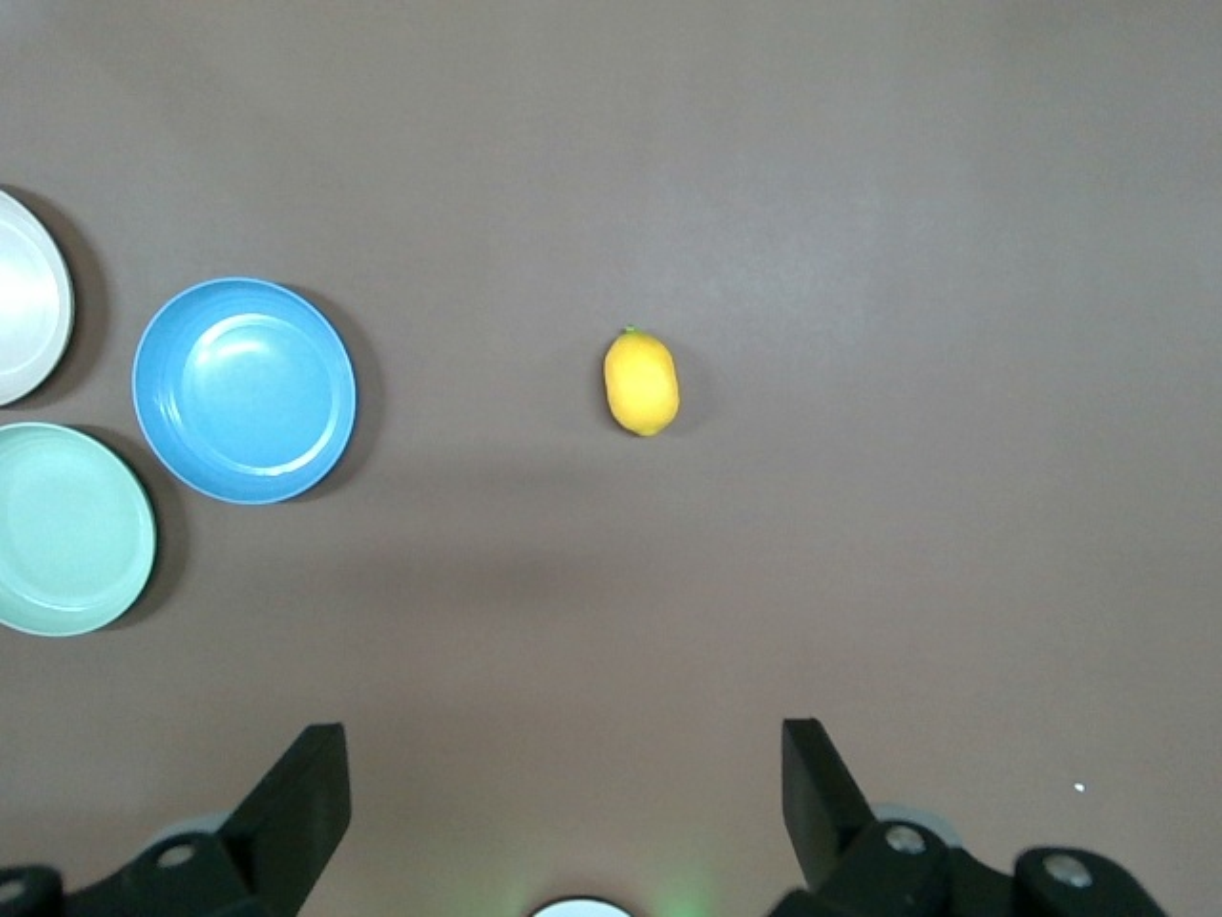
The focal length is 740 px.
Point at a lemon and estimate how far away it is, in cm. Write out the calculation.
Location: (638, 367)
Edge pixels: (633, 326), (649, 434)
Apparent span = √((649 − 633)² + (434 − 326)²) = 109 px
Real span ≈ 9.1 cm
Depth = focal length × real span / apparent span = 740 × 9.1 / 109 = 61.8 cm
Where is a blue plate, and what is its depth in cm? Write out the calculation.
Location: (243, 383)
Edge pixels: (245, 277), (245, 503)
Apparent span = 503 − 277 = 226 px
Real span ≈ 19.8 cm
Depth = focal length × real span / apparent span = 740 × 19.8 / 226 = 64.8 cm
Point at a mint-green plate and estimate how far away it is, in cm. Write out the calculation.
Location: (79, 533)
Edge pixels: (78, 432), (78, 633)
Apparent span = 633 − 432 = 201 px
Real span ≈ 18.7 cm
Depth = focal length × real span / apparent span = 740 × 18.7 / 201 = 68.8 cm
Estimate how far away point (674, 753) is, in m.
0.703
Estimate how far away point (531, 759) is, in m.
0.708
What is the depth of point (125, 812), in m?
0.728
